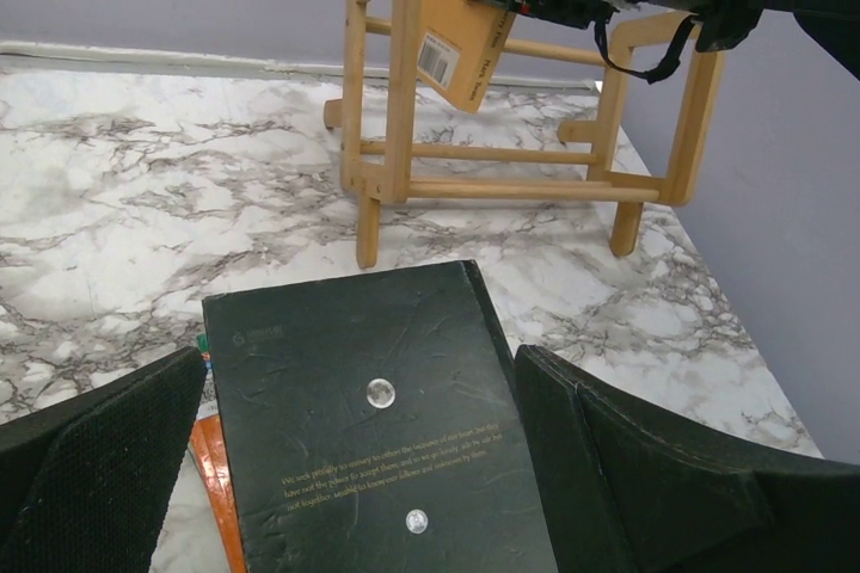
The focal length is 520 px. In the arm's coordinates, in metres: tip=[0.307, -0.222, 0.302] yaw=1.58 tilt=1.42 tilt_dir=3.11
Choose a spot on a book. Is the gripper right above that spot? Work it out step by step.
Book: pixel (384, 482)
Going straight down, the gripper lands at: (295, 444)
Error right in the image ≈ 0.040 m
Error up in the image ≈ -0.014 m
Image right, in the arm's axes = (cos(yaw), sin(yaw)) = (cos(1.58), sin(1.58)) = (-0.009, 1.000)
Image up, in the arm's axes = (-sin(yaw), cos(yaw)) = (-1.000, -0.009)
Move = error right × image right + error up × image up = 0.040 × (-0.009, 1.000) + (-0.014) × (-1.000, -0.009) = (0.014, 0.040) m
New position = tip + move = (0.307, -0.222) + (0.014, 0.040) = (0.321, -0.182) m
Length of the move = √(0.014² + 0.040²) = 0.042 m
Lined up (within 0.02 m)? 0.042 ≥ 0.02, so no
